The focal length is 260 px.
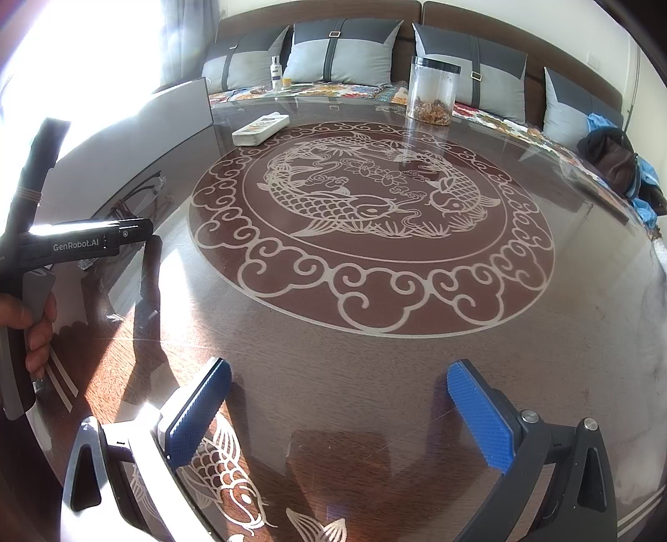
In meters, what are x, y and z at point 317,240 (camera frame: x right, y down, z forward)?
(-0.013, -0.030, 0.165)

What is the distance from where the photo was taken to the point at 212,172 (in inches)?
9.24

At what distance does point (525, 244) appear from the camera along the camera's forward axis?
6.61 inches

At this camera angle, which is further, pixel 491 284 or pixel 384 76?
pixel 384 76

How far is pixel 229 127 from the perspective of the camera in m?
0.340

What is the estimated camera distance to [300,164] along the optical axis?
232 millimetres

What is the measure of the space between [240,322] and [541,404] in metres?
0.171

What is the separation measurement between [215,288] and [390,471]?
13.4cm

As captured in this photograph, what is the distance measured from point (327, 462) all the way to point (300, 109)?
492 millimetres

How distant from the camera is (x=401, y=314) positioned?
132mm

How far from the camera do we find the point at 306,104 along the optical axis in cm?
41.2

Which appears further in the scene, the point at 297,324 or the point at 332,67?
the point at 332,67

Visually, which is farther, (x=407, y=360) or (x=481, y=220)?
(x=481, y=220)

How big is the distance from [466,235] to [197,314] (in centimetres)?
18.7

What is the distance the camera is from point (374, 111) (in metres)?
0.374

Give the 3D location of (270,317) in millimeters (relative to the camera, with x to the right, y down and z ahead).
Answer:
(-35, 16, 131)

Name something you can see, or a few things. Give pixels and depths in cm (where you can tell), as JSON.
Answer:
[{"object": "dark bag", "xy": [613, 163]}, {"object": "table", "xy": [374, 333], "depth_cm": 12.5}, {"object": "clear jar", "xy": [431, 90]}]

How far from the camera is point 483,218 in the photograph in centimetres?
18.4
